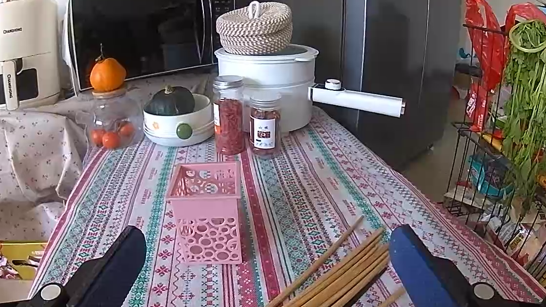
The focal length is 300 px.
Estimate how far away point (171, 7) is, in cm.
67.7
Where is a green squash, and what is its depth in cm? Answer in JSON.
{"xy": [172, 100], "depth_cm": 59.9}
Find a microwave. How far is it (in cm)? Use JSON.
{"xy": [151, 23], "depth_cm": 66.2}
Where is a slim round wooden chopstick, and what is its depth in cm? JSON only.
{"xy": [319, 261], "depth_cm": 32.7}
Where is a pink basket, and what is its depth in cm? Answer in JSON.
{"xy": [216, 206], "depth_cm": 29.5}
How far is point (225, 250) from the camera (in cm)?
32.2
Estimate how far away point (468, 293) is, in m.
0.063
